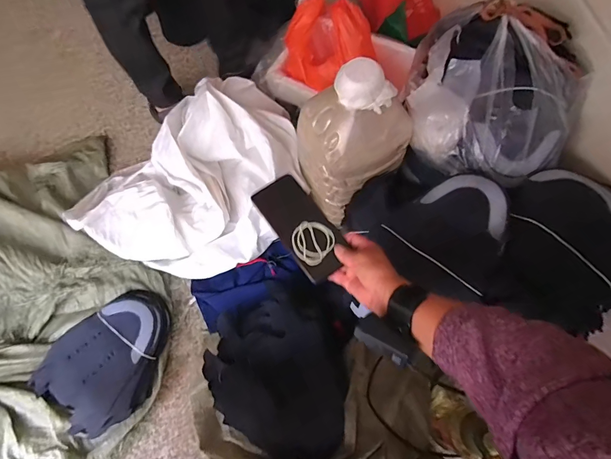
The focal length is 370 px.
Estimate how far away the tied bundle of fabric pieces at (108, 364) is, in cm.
75.9
